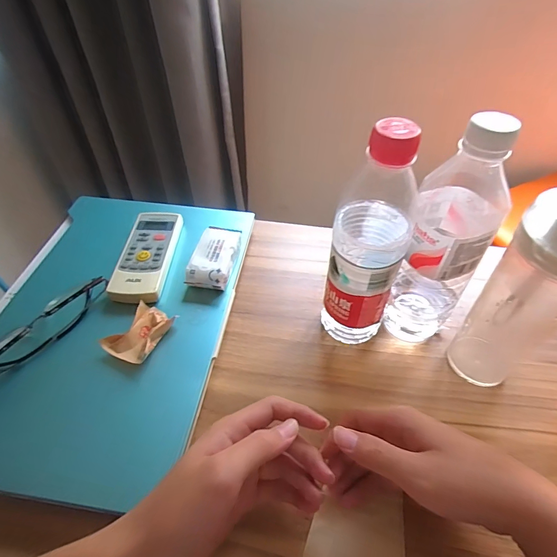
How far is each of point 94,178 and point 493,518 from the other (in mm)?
1381

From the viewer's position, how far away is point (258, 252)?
1.582 feet

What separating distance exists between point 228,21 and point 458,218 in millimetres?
876

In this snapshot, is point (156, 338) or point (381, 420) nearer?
point (381, 420)

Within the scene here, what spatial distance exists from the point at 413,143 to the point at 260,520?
293 mm

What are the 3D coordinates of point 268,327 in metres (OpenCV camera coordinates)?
(-0.011, 0.055, 0.406)

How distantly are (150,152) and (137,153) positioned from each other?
1.76 inches

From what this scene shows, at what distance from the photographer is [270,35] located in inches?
42.45

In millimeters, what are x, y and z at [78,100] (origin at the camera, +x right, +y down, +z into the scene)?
(-595, -529, 1083)

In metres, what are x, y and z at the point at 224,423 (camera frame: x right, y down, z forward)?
(-0.039, 0.104, 0.262)

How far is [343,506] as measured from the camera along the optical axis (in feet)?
0.946

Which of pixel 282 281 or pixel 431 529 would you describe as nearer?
pixel 431 529

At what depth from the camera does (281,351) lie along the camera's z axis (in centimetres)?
38.5

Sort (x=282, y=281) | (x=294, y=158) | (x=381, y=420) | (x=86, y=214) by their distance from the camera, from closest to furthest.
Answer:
(x=381, y=420)
(x=282, y=281)
(x=86, y=214)
(x=294, y=158)

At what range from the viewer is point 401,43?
1.165 meters

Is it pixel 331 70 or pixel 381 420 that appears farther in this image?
pixel 331 70

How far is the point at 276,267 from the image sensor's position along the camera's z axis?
18.42 inches

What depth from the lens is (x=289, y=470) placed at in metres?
0.279

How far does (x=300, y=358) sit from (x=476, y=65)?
4.171 ft

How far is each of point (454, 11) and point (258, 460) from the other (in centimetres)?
135.4

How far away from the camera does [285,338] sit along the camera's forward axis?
395 millimetres

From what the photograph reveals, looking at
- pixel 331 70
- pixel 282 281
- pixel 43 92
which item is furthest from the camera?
pixel 331 70

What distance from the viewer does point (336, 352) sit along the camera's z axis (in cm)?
38.4
